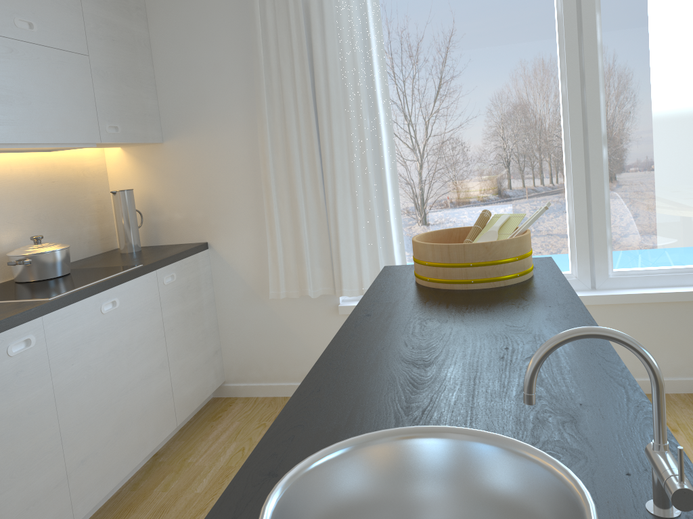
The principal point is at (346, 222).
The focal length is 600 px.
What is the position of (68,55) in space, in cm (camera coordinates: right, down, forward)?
(-126, -75, 271)

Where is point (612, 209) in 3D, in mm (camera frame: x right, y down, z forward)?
(1387, -62, 3119)

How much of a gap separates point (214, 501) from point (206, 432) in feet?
2.24

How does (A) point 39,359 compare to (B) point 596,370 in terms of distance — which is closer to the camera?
(B) point 596,370

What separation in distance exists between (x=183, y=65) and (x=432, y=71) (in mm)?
1399

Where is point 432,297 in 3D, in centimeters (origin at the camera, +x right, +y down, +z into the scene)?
(25, 22, 172)

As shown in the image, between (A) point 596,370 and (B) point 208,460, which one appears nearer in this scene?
(A) point 596,370

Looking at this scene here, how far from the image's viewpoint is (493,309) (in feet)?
5.03

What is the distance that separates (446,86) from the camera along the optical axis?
10.5ft

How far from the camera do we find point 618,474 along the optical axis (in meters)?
0.75

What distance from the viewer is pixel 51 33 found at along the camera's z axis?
8.57 feet

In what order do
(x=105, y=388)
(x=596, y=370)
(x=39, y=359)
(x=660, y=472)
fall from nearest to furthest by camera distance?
(x=660, y=472)
(x=596, y=370)
(x=39, y=359)
(x=105, y=388)

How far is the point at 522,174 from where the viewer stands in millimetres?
3190

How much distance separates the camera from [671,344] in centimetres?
306

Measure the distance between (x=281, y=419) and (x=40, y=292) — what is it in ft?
5.82

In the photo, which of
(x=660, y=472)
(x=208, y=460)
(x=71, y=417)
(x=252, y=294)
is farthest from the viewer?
(x=252, y=294)

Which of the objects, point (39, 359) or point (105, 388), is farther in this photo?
point (105, 388)

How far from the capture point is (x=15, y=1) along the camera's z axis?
7.94 feet

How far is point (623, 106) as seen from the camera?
9.99 ft

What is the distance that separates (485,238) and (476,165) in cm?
134

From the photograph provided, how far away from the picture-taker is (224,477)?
2.68 metres

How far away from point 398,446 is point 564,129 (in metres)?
2.56

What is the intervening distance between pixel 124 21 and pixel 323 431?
2871 mm
